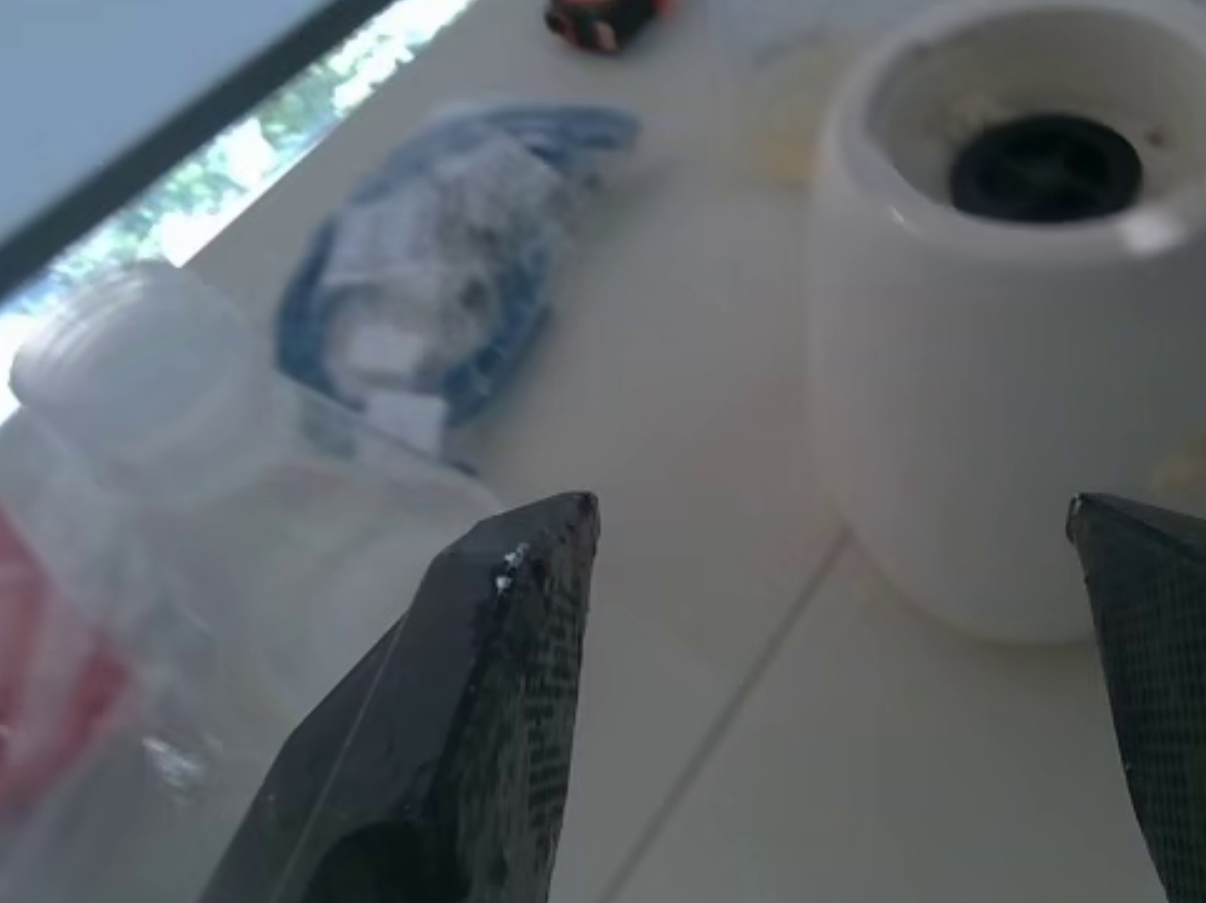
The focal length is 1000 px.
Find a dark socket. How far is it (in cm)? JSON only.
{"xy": [1044, 163], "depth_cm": 24.2}
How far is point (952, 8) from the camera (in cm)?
25.5
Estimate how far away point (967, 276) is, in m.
0.21
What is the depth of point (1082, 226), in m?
0.20
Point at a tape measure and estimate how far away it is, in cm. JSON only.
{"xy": [609, 1], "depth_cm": 51.7}
